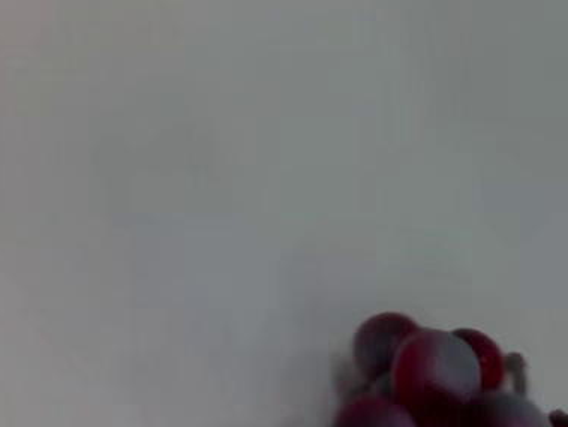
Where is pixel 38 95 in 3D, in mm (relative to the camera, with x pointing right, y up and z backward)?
(-69, 33, -255)

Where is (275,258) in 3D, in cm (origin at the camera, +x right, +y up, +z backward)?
(-0.2, -1.2, -24.2)

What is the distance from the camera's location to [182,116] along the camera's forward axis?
0.849ft

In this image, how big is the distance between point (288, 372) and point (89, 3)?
4.99 inches

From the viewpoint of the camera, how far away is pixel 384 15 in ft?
0.947

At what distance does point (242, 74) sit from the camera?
0.269m

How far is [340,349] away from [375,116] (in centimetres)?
7.5

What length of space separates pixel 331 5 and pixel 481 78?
0.052 m

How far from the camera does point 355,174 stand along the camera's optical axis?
25.9cm

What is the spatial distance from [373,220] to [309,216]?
0.018 metres

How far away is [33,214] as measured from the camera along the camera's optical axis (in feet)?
0.779

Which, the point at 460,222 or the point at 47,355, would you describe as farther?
the point at 460,222

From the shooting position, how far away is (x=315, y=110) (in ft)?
0.878

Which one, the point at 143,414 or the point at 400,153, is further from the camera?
the point at 400,153

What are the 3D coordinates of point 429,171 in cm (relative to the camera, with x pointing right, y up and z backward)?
(4.2, 1.2, -26.4)

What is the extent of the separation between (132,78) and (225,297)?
73 mm

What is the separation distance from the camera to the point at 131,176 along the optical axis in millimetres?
247

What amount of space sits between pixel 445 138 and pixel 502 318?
57mm

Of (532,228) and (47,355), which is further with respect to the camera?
(532,228)

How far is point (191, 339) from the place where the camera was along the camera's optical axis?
0.748ft

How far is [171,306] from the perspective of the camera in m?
0.231
